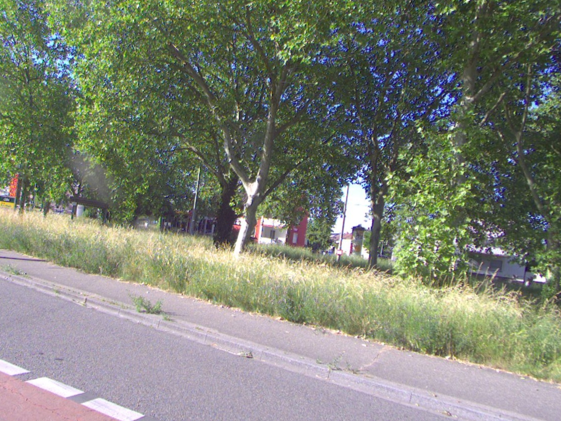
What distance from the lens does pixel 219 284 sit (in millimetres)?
10327

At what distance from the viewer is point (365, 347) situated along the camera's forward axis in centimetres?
802

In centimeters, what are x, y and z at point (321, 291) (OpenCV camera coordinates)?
(73, 144, 927)

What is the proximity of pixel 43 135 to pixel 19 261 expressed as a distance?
53.9 ft

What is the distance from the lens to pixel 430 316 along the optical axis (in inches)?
318

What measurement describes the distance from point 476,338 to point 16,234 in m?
13.0

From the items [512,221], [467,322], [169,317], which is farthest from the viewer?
[512,221]

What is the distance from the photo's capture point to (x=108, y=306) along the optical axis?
8.57m

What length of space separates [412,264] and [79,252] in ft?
30.2

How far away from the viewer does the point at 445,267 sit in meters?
14.0

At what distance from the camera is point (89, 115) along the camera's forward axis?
1774cm

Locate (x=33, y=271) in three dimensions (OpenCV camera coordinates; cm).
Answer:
(-617, 145, 1149)

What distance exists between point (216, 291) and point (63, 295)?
3177 mm

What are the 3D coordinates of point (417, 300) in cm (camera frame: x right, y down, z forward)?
(241, 157, 928)

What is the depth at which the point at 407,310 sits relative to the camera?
8936 mm

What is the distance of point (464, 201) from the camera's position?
1341cm

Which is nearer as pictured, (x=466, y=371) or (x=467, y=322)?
(x=466, y=371)

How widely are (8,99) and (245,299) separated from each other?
2207 cm

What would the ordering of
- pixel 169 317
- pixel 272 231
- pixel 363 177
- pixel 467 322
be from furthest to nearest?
pixel 272 231
pixel 363 177
pixel 467 322
pixel 169 317

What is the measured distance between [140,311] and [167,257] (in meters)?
3.58

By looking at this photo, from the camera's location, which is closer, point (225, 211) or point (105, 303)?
point (105, 303)

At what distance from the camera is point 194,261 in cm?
1194

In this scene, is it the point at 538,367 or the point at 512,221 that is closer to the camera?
the point at 538,367
